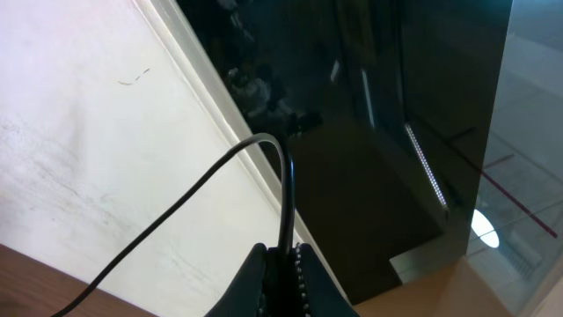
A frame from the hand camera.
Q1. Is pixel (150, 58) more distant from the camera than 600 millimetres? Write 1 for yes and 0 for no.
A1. 0

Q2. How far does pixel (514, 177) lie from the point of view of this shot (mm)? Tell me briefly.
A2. Looks like 1380 millimetres.

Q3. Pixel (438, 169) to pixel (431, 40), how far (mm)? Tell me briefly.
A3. The distance is about 336 millimetres.

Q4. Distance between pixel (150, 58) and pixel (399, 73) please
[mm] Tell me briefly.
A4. Just about 403 millimetres.

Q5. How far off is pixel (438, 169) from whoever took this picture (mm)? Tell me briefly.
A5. Around 692 millimetres.

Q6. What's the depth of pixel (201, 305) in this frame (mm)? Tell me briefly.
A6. Its depth is about 652 millimetres.

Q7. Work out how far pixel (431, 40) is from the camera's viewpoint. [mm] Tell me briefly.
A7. Somewhere near 478 millimetres.

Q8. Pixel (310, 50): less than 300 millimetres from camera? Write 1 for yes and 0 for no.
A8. 0

